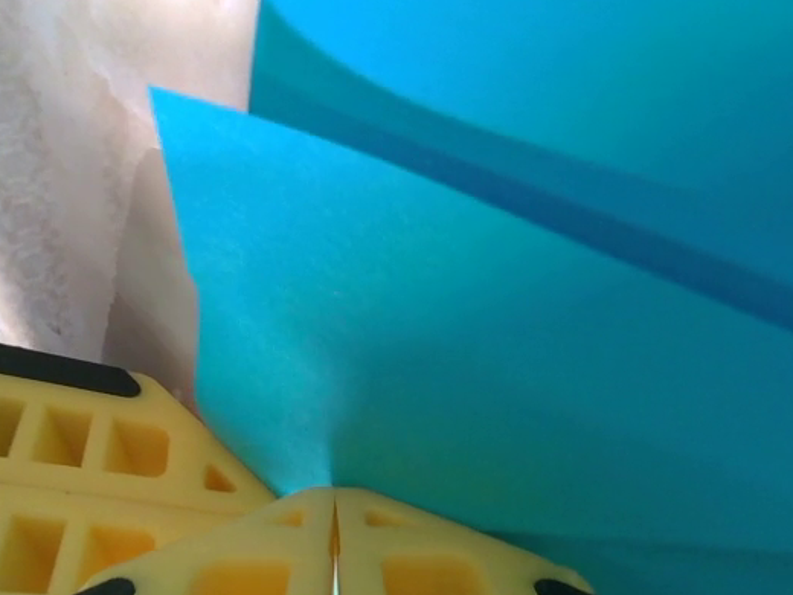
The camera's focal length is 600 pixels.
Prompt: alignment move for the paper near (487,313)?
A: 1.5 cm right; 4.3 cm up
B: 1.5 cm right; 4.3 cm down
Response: A

